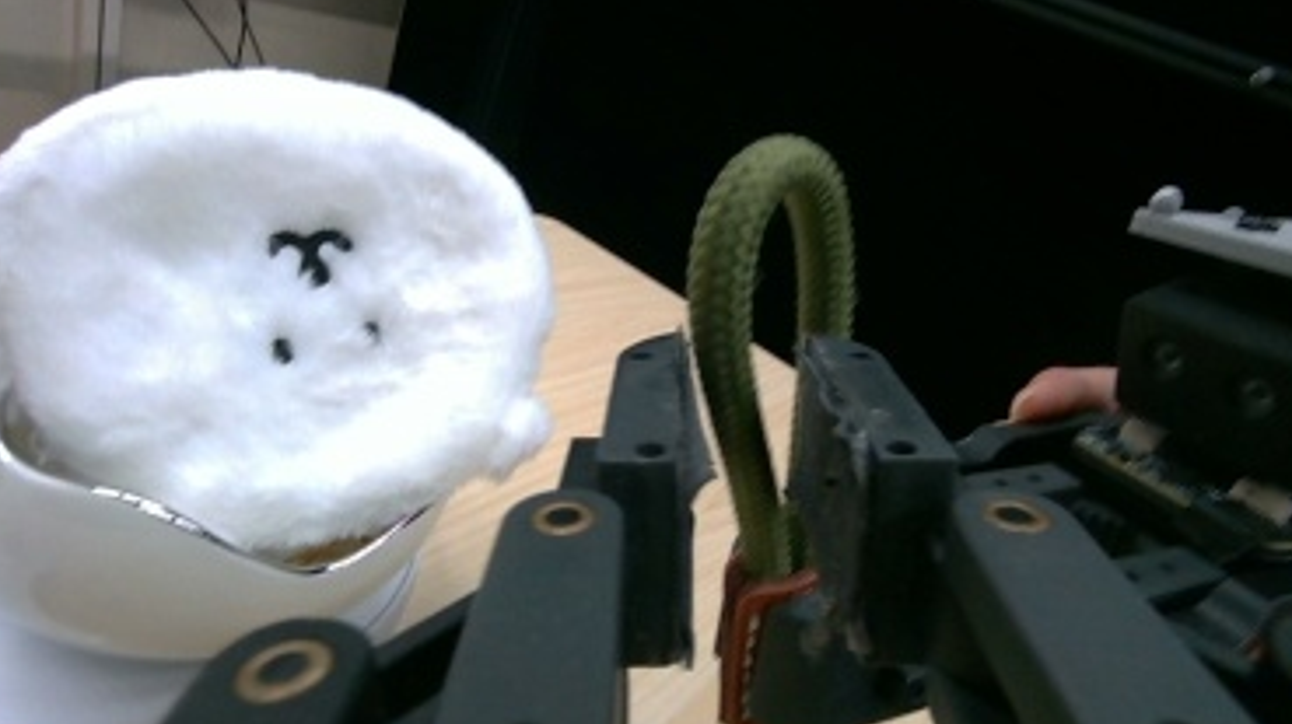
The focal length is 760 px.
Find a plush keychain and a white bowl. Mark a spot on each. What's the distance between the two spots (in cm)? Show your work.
Plush keychain: pixel (257, 285), depth ≈ 19.9 cm
White bowl: pixel (99, 564), depth ≈ 16.6 cm
Gap in the image plane ≈ 6.6 cm
Depth gap = 19.9 − 16.6 = 3.3 cm
Distance = √(gap in the image plane² + depth gap²) = √(6.6² + 3.3²) = 7.4 cm
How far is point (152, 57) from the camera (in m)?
1.314
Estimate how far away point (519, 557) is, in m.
0.065
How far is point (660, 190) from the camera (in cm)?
126.9
